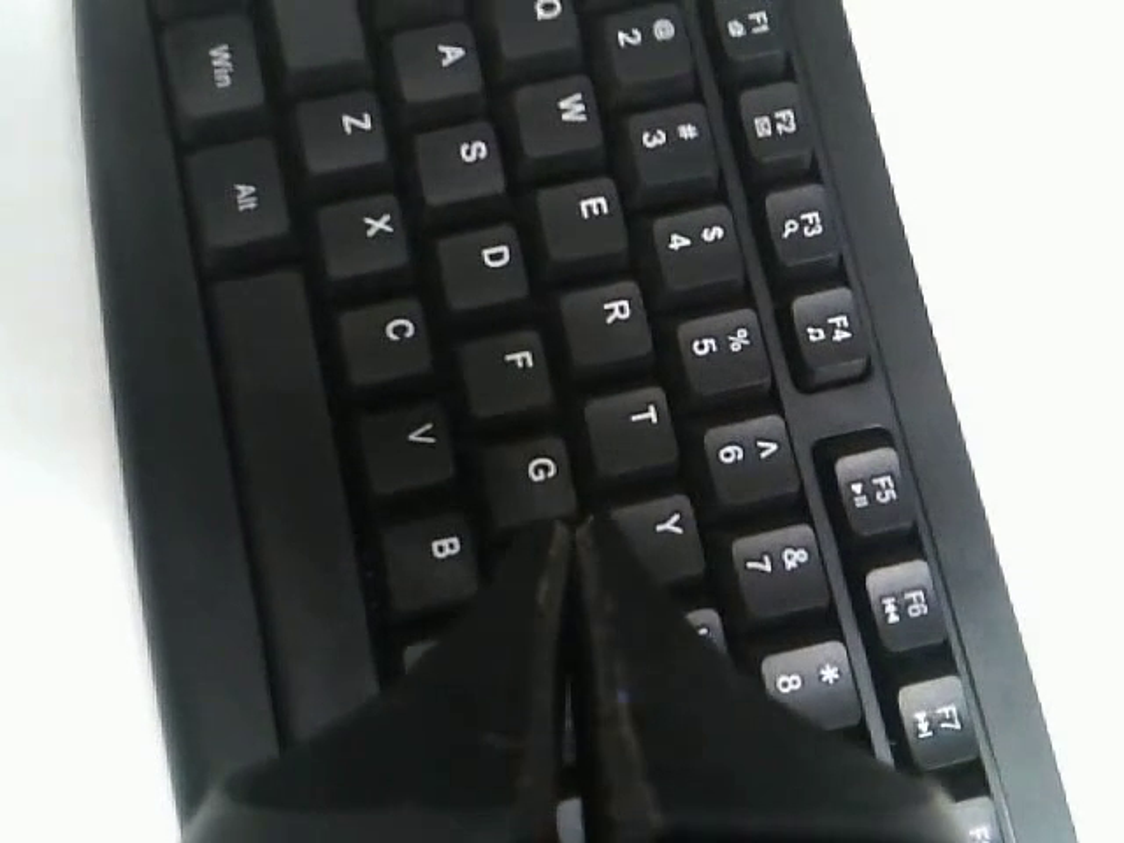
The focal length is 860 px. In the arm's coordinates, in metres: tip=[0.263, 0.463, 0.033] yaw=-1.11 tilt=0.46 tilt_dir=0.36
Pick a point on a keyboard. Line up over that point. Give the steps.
Keyboard: pixel (494, 264)
Going straight down, the gripper lands at: (559, 602)
Gap right in the picture ~ -0.012 m
Gap up in the picture ~ 0.057 m
Picture right, in the arm's axes = (cos(yaw), sin(yaw)) = (cos(-1.11), sin(-1.11)) = (0.445, -0.896)
Picture up, in the arm's axes = (-sin(yaw), cos(yaw)) = (0.896, 0.445)
Move = gap right * picture right + gap up * picture up = -0.012 * (0.445, -0.896) + 0.057 * (0.896, 0.445) = (0.046, 0.036) m
Target = tip + move = (0.263, 0.463) + (0.046, 0.036) = (0.309, 0.499) m
Length of the move = sqrt(0.046**2 + 0.036**2) = 0.058 m
Already lined up (within 0.02 m)? 0.058 >= 0.02, so no
